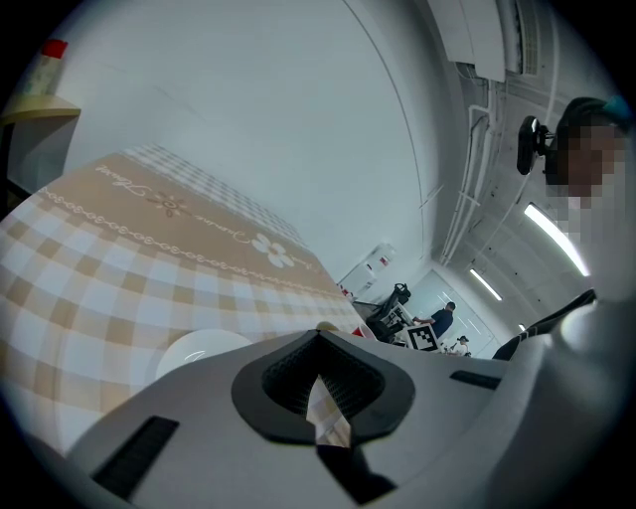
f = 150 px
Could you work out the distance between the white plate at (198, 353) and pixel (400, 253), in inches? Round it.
It's about 120 inches.
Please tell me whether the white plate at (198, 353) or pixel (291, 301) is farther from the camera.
Pixel (291, 301) lies farther out.
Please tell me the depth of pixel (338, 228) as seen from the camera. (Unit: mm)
Somewhere near 1444 millimetres.
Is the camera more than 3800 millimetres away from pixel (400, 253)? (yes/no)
No
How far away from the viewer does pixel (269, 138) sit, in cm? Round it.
Roughly 70 centimetres from the viewpoint.
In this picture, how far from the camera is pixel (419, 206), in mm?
I'd say 1957 millimetres.
